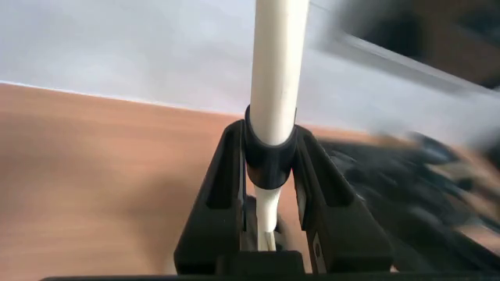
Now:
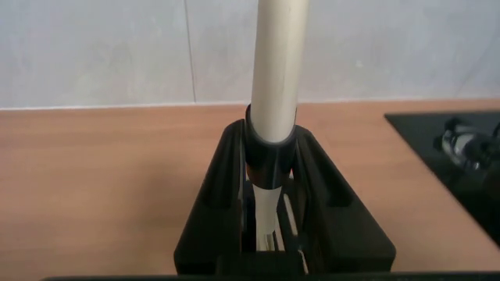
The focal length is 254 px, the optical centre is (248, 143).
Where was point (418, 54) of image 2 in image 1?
[337, 97]
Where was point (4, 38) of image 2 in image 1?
out of view
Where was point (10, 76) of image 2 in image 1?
out of view
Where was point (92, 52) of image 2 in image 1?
[66, 41]
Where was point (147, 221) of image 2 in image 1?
[126, 214]
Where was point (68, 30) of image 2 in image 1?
[45, 17]
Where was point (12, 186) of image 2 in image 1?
out of view
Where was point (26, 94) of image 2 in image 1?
out of view
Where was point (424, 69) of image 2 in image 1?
[339, 107]
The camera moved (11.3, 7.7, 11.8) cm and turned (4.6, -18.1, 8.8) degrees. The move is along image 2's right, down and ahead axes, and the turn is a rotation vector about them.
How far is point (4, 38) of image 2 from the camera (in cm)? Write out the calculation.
Match in image 1: out of view, so can't triangulate
Depth by eye: about 52.6 cm
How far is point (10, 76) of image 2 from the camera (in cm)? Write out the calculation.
Match in image 1: out of view, so can't triangulate
Depth by eye: about 58.2 cm
